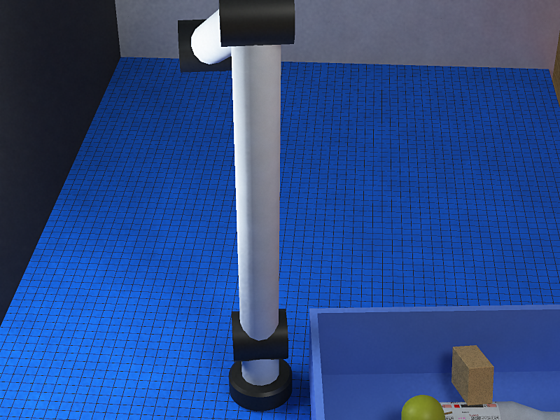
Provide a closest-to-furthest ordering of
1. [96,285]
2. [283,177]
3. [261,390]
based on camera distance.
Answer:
[261,390]
[96,285]
[283,177]

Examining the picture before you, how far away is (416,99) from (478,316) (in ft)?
2.75

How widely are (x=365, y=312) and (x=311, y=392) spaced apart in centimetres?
13.4

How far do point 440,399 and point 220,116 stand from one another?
886mm

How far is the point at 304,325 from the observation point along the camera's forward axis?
1.63m

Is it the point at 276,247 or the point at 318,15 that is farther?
the point at 318,15

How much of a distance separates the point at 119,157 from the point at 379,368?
0.76 m

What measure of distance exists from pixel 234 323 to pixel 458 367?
0.31 metres

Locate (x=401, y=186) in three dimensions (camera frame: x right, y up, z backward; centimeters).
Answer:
(22.4, 4.3, -194.9)

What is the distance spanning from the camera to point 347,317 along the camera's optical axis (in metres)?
1.48

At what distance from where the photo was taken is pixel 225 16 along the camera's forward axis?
1.05 meters

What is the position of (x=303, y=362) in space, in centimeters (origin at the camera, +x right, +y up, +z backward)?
(3.5, -22.5, -156.3)

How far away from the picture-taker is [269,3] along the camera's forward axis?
1048 mm

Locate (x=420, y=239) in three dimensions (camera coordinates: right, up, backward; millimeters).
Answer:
(240, -50, -1814)

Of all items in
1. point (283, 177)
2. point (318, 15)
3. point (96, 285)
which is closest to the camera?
point (96, 285)

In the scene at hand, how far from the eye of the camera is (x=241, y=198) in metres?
1.25

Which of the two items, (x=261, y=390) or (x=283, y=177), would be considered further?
(x=283, y=177)

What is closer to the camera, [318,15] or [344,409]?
[344,409]

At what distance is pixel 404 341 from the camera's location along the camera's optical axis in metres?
1.50

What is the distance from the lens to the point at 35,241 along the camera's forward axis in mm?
1799

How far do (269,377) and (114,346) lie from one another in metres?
0.27

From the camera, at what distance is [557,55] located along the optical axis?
3.88 meters

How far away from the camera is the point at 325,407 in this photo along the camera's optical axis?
1.48 metres
